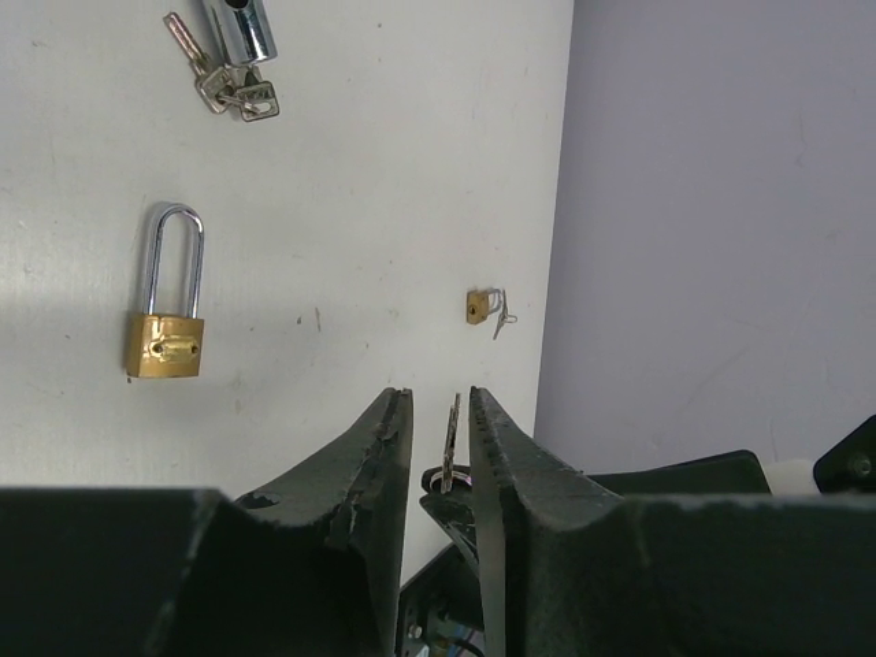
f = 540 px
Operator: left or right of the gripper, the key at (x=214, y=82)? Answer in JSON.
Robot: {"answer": "left"}
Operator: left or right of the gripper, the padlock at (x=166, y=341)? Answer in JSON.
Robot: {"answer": "left"}
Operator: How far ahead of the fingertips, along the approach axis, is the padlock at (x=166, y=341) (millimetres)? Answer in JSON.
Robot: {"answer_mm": 55}
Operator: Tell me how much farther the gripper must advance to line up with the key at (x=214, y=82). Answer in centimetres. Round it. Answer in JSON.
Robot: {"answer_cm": 15}
